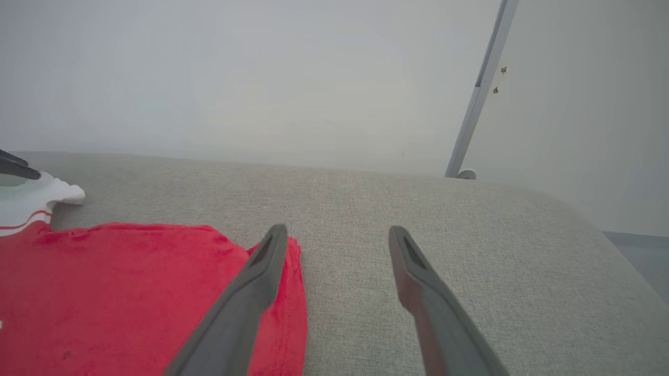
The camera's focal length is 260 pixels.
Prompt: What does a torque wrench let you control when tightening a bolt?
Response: How much torque is applied

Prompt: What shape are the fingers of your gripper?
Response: They are long and narrow, with rounded tips.

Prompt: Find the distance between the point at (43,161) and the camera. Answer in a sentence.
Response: The distance from the camera to the point at (43,161) is 39.9 cm.

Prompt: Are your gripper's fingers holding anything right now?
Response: No, there is nothing held between my gripper's fingers.

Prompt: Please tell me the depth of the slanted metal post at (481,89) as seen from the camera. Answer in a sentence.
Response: In this image, the depth of the slanted metal post at (481,89) is roughly 48.8 cm.

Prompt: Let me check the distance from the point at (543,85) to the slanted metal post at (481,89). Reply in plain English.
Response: Straight-line distance, the point at (543,85) to the slanted metal post at (481,89): 12.4 cm.

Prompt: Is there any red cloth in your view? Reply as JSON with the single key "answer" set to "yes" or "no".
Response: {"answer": "yes"}

